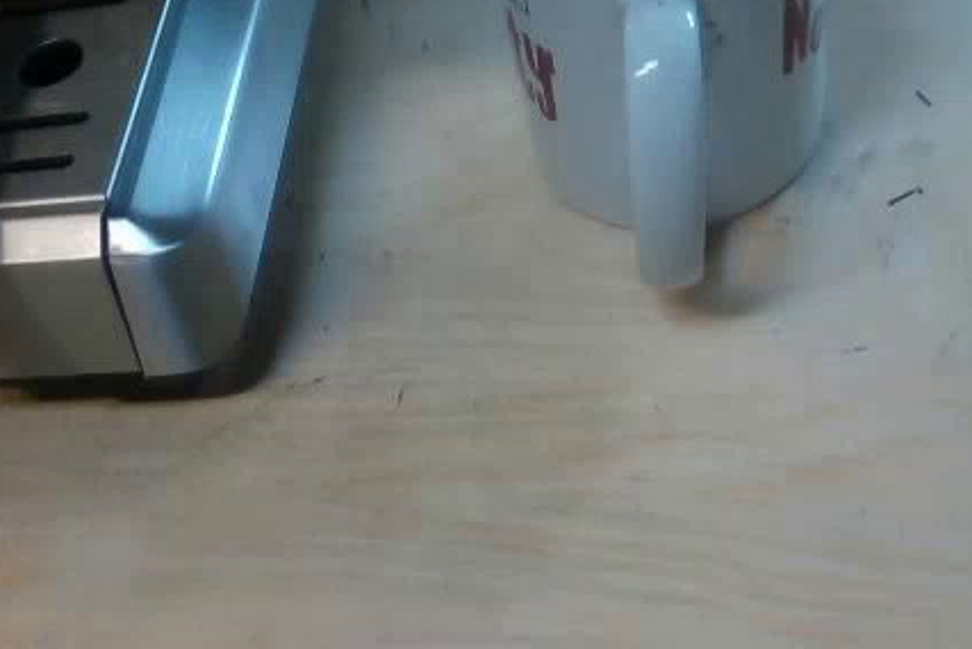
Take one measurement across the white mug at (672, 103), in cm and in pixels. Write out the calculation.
Real span ≈ 7.6 cm
Edge pixels: (526, 103), (822, 103)
Apparent span = 822 - 526 = 296 px
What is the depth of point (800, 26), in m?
0.33
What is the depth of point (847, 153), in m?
0.38
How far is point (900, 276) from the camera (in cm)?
35.1
